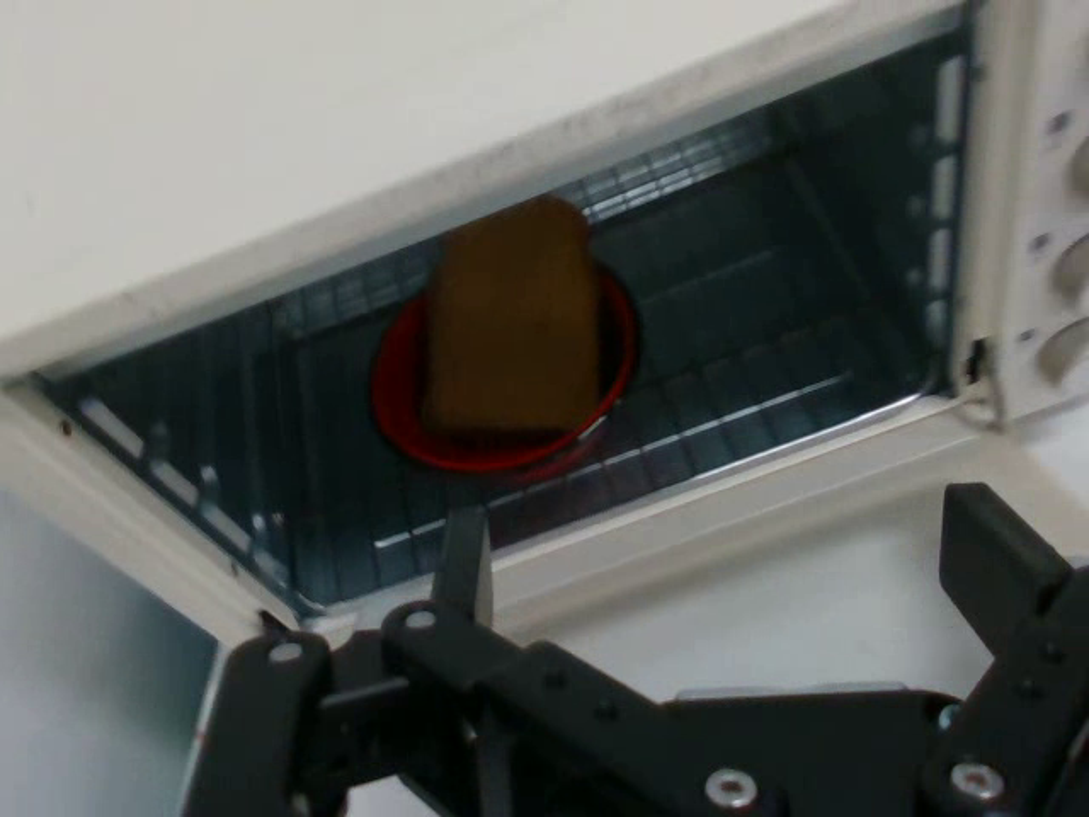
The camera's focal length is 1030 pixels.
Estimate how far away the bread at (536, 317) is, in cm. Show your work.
Actual size ≈ 10.1 cm
Opposite edges: (429, 317), (598, 317)
Size in the image = 598 - 429 = 169 px
Depth = focal length · actual size / size in the image = 1030 · 10.1 / 169 = 61.6 cm
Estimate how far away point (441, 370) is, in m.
0.615
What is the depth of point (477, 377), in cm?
61.2
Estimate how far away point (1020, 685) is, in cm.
11.0
